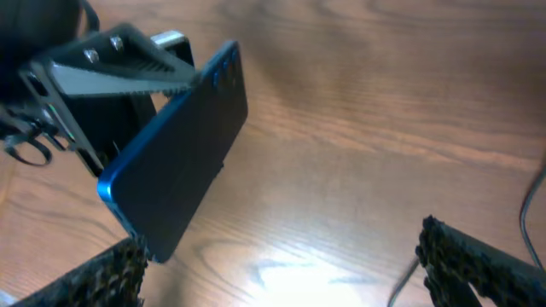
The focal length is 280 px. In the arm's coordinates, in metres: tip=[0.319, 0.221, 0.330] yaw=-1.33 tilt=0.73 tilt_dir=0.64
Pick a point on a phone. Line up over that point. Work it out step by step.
Phone: pixel (159, 174)
Going straight down, the gripper lands at: (348, 227)
Error right in the picture ~ -0.069 m
Error up in the picture ~ 0.034 m
Picture right, in the arm's axes = (cos(yaw), sin(yaw)) = (cos(-1.33), sin(-1.33)) = (0.238, -0.971)
Picture up, in the arm's axes = (-sin(yaw), cos(yaw)) = (0.971, 0.238)
Move = error right * picture right + error up * picture up = -0.069 * (0.238, -0.971) + 0.034 * (0.971, 0.238) = (0.017, 0.075) m
Target = tip + move = (0.319, 0.221) + (0.017, 0.075) = (0.336, 0.296) m
Length of the move = sqrt(0.017**2 + 0.075**2) = 0.077 m
Already lined up (within 0.02 m)? 0.077 >= 0.02, so no
